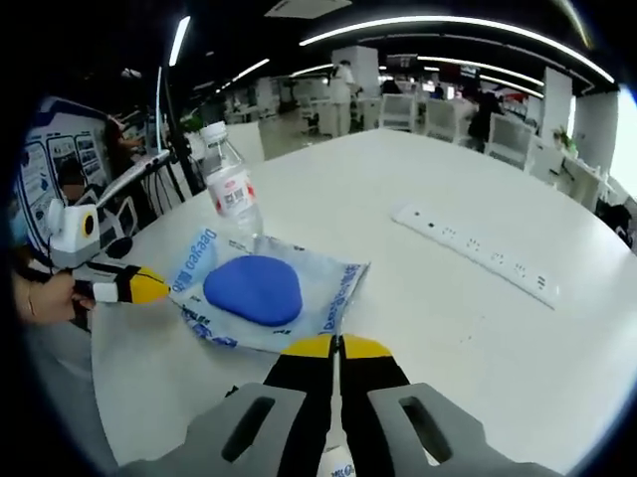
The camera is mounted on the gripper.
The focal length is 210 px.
Camera distance of the long white power strip at column 475, row 250, in centimetres? Digits only.
25
Compare the depth of the spot at column 243, row 76 and the spot at column 436, row 142. Which is farther?
spot at column 243, row 76
the camera and the spot at column 297, row 108 less than 210 centimetres apart?
No
Find the depth of the spot at column 306, row 114. Give it in centimetres. Digits only.
419
how far away is the spot at column 364, row 71 from the camera in this shot
Give it in centimetres. Digits only.
367
